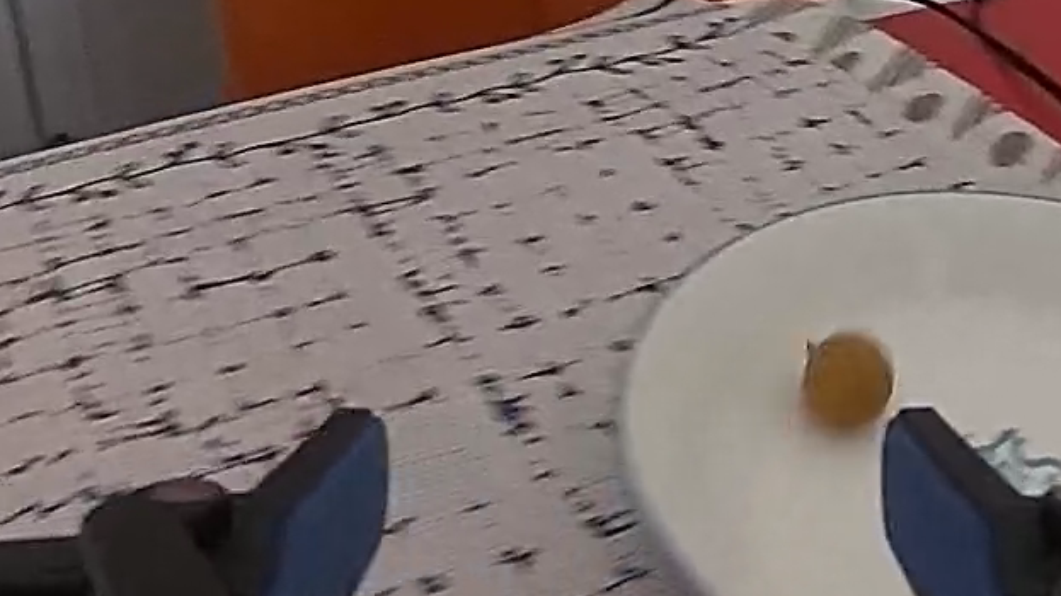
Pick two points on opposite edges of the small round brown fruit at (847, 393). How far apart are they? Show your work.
Actual size ≈ 2.9 cm
Opposite edges: (847, 331), (847, 436)
Apparent size = 436 - 331 = 105 px
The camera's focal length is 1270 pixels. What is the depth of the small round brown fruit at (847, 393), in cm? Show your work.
Distance = focal length * actual size / apparent size = 1270 * 2.9 / 105 = 35.1 cm
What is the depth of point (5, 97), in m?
1.58
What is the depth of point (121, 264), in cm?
39.8
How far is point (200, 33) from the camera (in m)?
1.69
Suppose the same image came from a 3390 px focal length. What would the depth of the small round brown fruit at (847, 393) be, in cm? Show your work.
Distance = focal length * actual size / apparent size = 3390 * 2.9 / 105 = 93.6 cm
